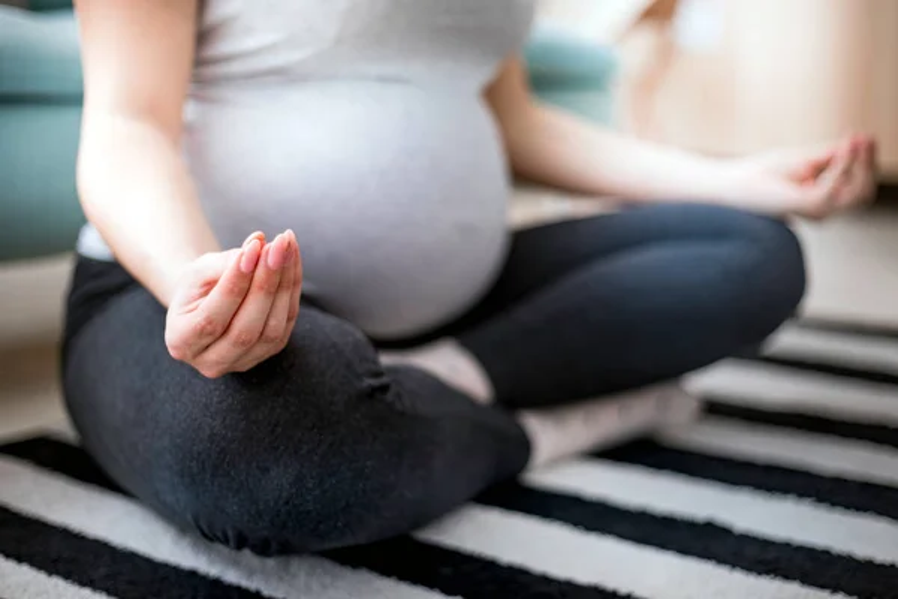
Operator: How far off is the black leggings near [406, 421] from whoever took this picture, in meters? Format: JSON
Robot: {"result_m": 1.452}
